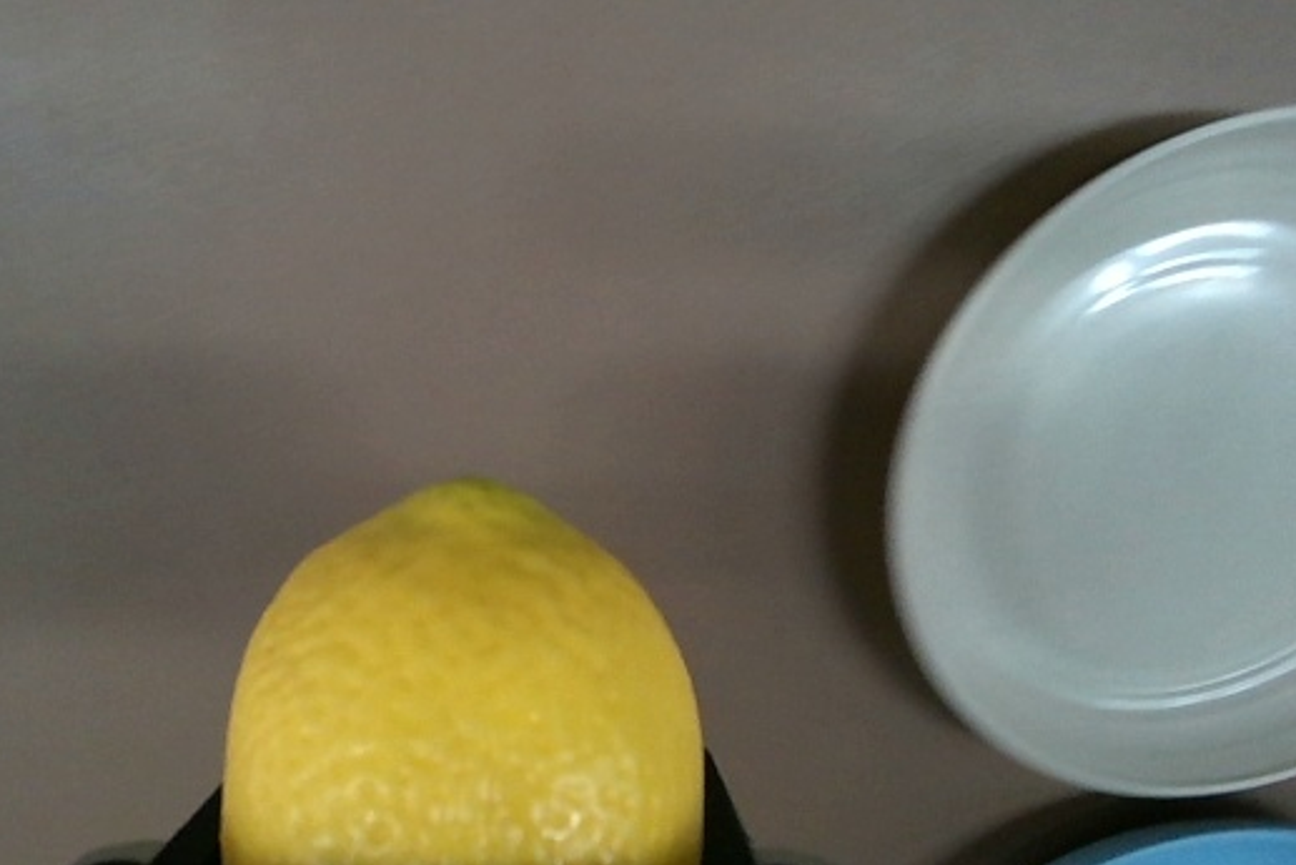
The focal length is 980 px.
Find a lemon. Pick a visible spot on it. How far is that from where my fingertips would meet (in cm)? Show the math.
Where the fingertips would meet: pixel (480, 817), depth: about 16.4 cm
Lemon: pixel (465, 775), depth: about 10.5 cm
Forward = object depth - fingertip depth = 10.5 - 16.4 = -5.9 cm
Right of the fingertips: about 0.2 cm
Down from the fingertips: about -2.7 cm
Distance = sqrt(forward^2 + right^2 + down^2) = sqrt((-5.9)^2 + 0.2^2 + (-2.7)^2) = 6.5 cm
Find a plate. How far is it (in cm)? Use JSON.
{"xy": [1111, 525], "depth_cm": 28.3}
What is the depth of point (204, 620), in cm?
29.1
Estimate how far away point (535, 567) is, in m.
0.119
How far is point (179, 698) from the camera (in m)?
0.299
